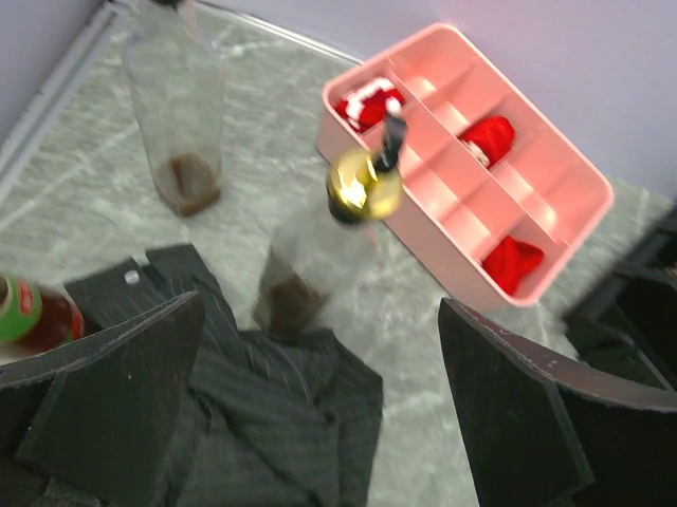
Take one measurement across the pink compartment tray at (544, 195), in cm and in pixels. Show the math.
Physical size ≈ 30.6 cm
Edge pixels: (359, 67), (561, 268)
Size in the image = √((561 - 359)² + (268 - 67)²) = 285 px
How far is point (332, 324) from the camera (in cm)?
43.0
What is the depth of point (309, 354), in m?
0.36
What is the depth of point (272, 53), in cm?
53.6
